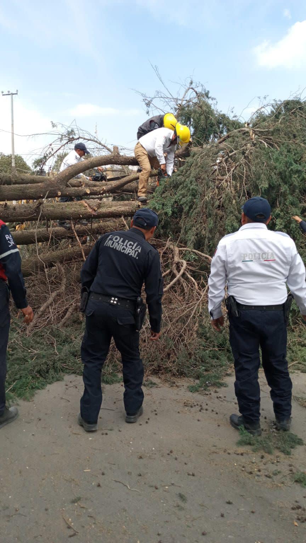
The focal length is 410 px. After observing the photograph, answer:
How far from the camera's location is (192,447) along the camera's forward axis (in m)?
3.35

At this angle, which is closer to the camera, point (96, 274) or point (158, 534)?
point (158, 534)

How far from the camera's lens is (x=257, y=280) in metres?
3.48

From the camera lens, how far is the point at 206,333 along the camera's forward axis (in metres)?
5.32

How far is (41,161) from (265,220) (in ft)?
19.2

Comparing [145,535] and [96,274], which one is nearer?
[145,535]

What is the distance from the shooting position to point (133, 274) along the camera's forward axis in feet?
11.9

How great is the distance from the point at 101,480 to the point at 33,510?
498mm

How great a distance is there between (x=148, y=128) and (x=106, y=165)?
109cm

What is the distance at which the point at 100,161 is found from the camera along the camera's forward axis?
7.36 metres

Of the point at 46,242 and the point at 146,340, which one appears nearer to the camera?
the point at 146,340

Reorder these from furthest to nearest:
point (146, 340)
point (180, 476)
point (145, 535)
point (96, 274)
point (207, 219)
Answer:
1. point (207, 219)
2. point (146, 340)
3. point (96, 274)
4. point (180, 476)
5. point (145, 535)

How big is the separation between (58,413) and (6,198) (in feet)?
12.5

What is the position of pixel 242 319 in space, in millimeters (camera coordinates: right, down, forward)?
(751, 400, 3469)

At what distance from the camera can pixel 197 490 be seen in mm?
2791

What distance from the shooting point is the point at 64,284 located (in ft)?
21.5

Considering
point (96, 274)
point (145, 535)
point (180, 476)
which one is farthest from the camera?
point (96, 274)

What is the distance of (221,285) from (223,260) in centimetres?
23

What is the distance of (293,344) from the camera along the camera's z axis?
217 inches

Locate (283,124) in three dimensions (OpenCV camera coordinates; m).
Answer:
(2.27, -2.58, 7.21)

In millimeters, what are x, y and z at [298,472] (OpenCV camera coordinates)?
(1037, 1430, 2938)

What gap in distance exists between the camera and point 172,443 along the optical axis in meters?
3.39

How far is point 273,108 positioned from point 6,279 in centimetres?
617
